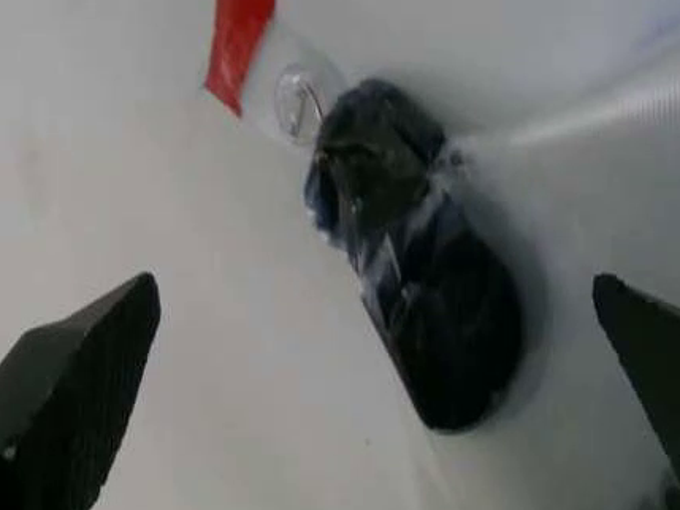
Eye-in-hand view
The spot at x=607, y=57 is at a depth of 16.6 centimeters.
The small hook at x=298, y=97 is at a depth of 23.6 centimeters.
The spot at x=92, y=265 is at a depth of 41.0 centimeters.
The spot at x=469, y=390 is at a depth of 18.5 centimeters.
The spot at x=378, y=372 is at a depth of 27.6 centimeters.
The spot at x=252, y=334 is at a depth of 32.7 centimeters.
